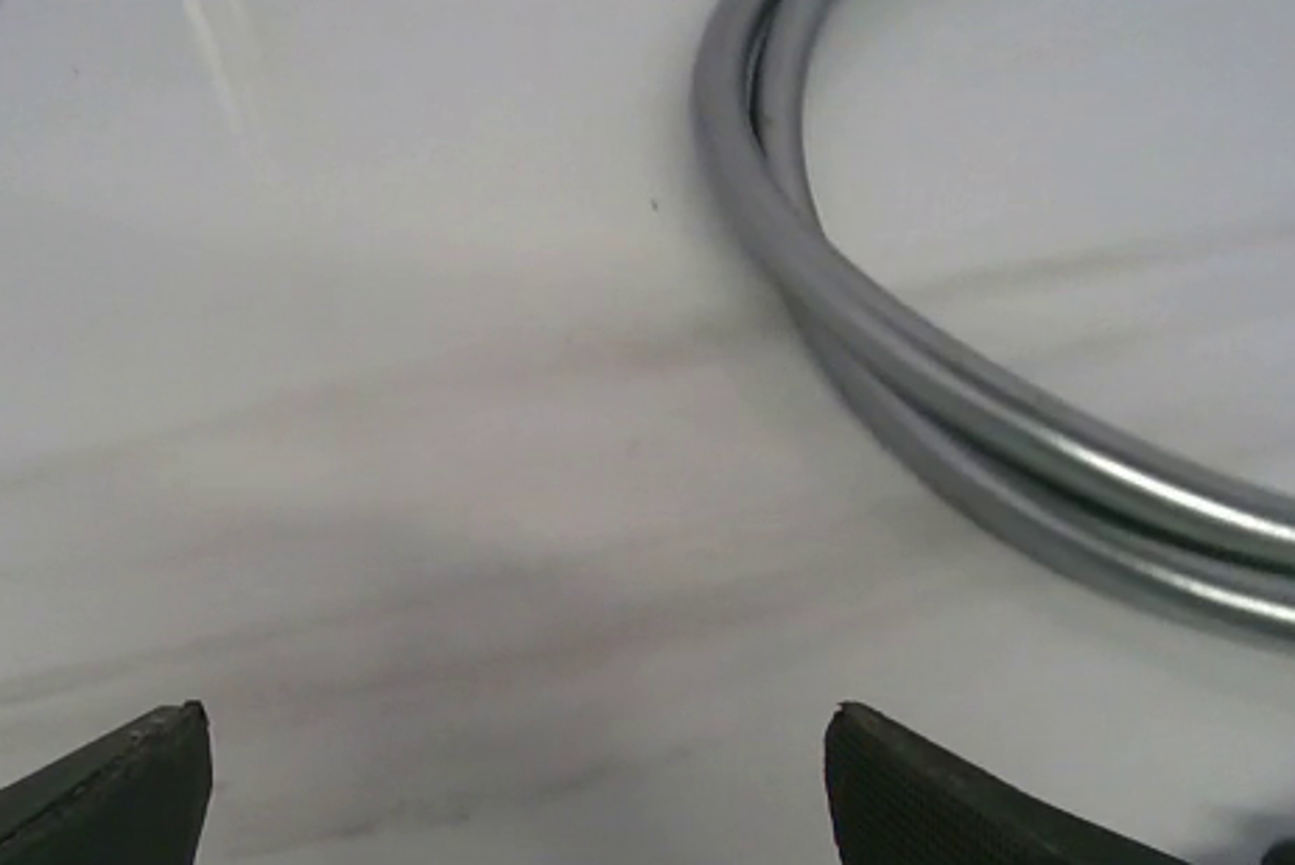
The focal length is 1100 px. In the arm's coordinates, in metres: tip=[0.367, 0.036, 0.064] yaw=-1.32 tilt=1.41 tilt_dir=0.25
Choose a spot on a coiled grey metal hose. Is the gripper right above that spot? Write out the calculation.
Coiled grey metal hose: at (1125, 516)
Where the gripper would land: (490, 845)
Offset right in the image ≈ 0.122 m
Offset up in the image ≈ 0.057 m
Image right, in the arm's axes = (cos(yaw), sin(yaw)) = (cos(-1.32), sin(-1.32)) = (0.248, -0.969)
Image up, in the arm's axes = (-sin(yaw), cos(yaw)) = (0.969, 0.248)
Move = offset right × image right + offset up × image up = 0.122 × (0.248, -0.969) + 0.057 × (0.969, 0.248) = (0.085, -0.104) m
Goal = tip + move = (0.367, 0.036) + (0.085, -0.104) = (0.452, -0.068) m
Length of the move = √(0.085² + (-0.104)²) = 0.134 m
Lined up (within 0.02 m)? 0.134 ≥ 0.02, so no
